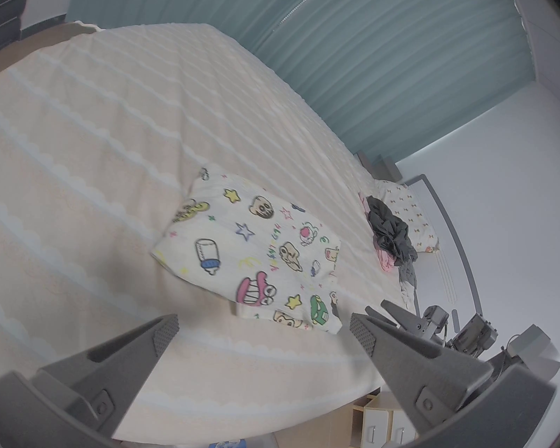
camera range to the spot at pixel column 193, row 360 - 14.7 centimetres
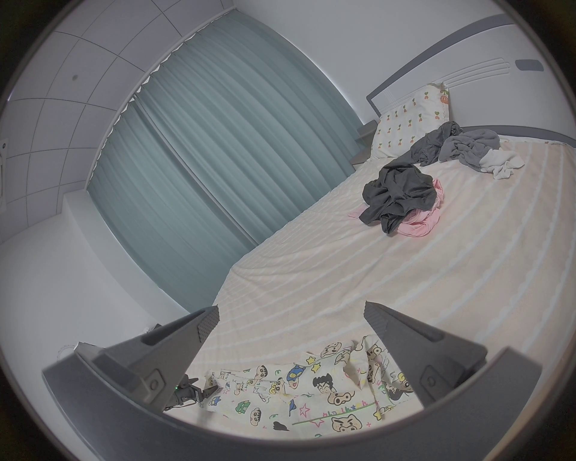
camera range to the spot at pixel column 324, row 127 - 135.2 centimetres
